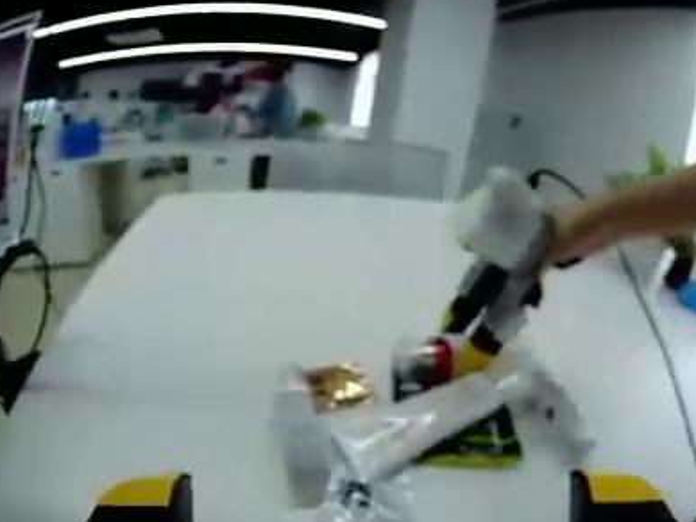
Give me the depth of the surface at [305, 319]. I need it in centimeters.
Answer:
I'd estimate 46.0cm.
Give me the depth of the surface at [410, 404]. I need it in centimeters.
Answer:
I'd estimate 30.3cm.
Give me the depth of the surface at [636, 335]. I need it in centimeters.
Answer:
I'd estimate 51.5cm.
